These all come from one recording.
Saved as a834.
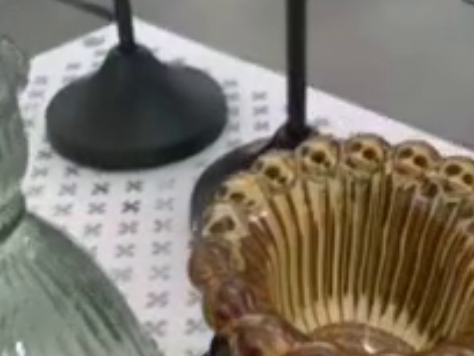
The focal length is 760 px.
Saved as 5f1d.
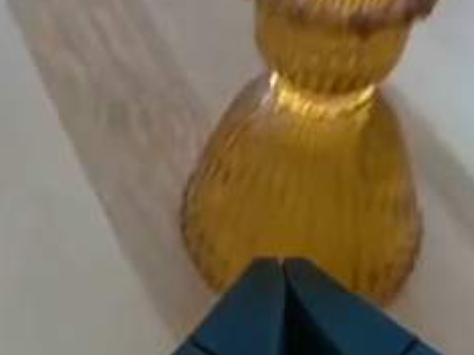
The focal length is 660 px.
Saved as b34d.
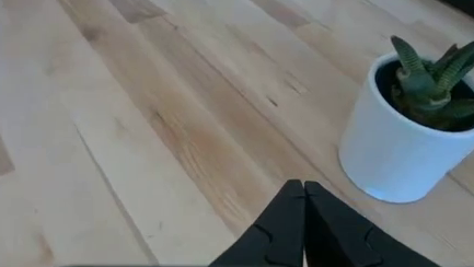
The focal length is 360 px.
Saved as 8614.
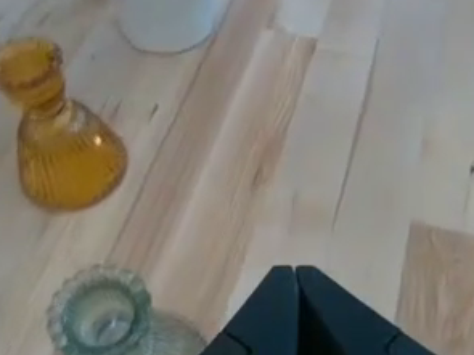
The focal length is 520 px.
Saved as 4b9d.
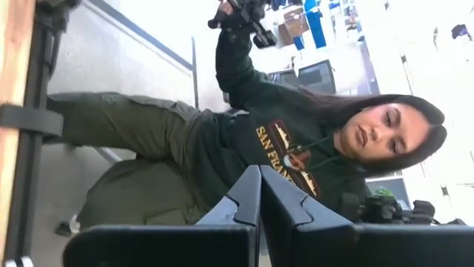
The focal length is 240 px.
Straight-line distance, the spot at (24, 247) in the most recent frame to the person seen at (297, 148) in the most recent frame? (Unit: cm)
52.8 cm
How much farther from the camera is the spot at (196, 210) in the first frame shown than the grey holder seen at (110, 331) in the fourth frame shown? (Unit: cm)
3.8 cm
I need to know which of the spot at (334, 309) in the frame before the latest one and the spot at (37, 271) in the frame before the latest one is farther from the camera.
The spot at (37, 271) in the frame before the latest one
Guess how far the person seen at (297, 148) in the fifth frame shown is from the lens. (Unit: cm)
61.2 cm
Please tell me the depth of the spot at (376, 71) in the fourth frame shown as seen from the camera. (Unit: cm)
39.8 cm
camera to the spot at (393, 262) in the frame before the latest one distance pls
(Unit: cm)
30.3 cm
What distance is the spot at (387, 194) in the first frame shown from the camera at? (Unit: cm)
9.8 cm
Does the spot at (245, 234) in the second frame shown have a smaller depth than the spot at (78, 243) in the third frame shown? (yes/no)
Yes
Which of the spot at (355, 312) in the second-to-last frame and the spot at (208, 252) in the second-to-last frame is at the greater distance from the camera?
The spot at (208, 252) in the second-to-last frame
